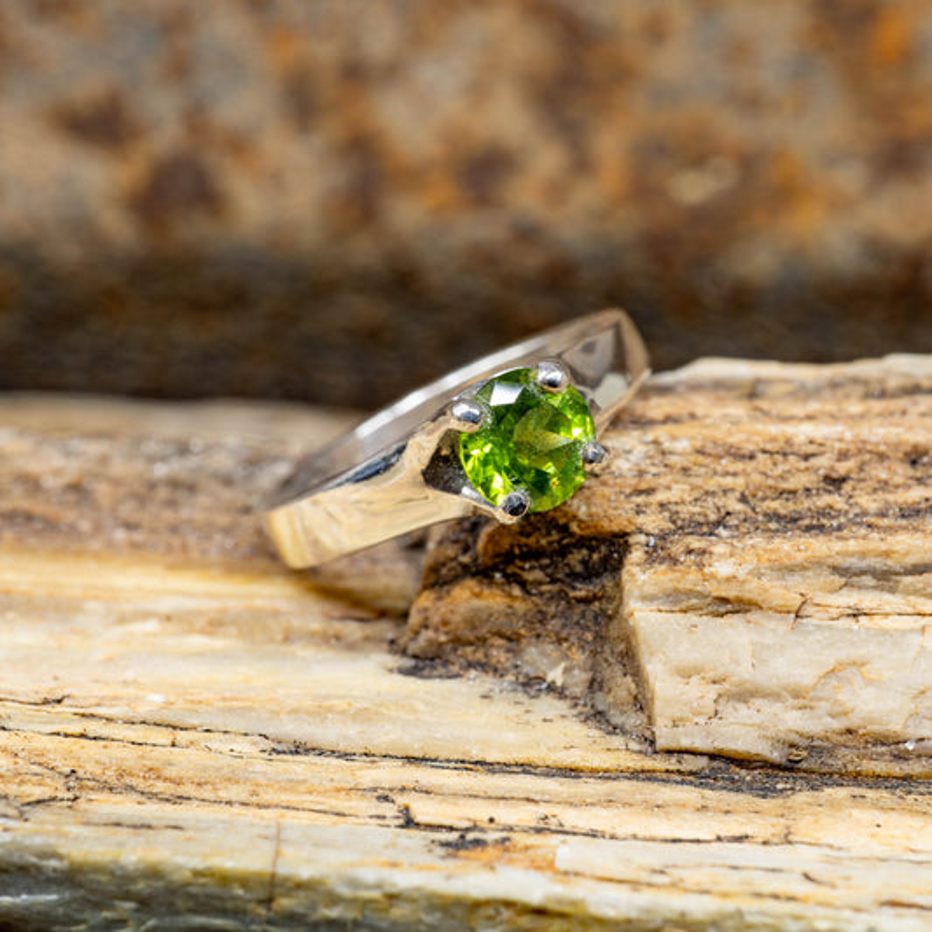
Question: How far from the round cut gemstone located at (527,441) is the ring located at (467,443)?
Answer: 3 millimeters

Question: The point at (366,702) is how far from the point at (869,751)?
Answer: 23 millimeters

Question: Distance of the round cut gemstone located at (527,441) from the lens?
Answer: 79 millimeters

